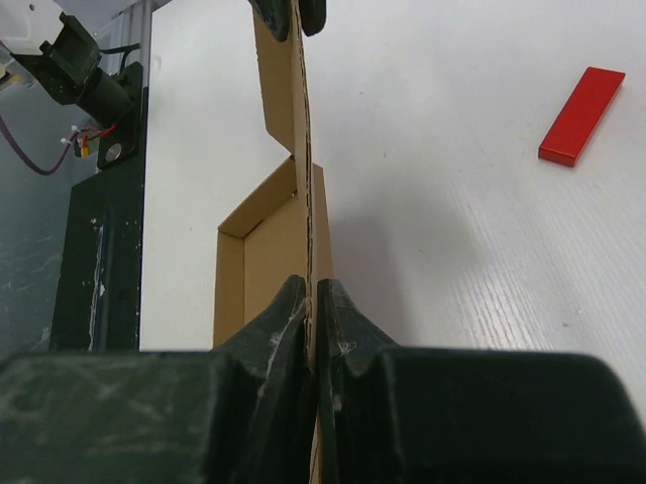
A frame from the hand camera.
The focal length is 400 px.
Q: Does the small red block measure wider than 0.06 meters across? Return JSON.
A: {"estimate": false}
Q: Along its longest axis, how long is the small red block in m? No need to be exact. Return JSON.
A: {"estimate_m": 0.09}
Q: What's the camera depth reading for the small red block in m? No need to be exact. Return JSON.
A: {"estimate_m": 0.31}
